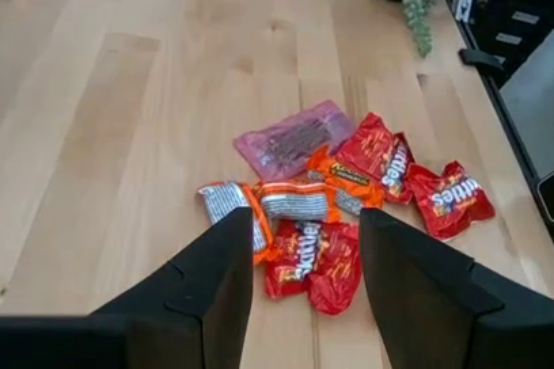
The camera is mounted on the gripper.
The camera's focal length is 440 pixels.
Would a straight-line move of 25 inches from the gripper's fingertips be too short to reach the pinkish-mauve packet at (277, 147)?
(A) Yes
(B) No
(B)
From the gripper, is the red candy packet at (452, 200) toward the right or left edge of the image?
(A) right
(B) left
(A)
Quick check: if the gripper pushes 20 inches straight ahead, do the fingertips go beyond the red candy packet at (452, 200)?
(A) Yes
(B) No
(A)
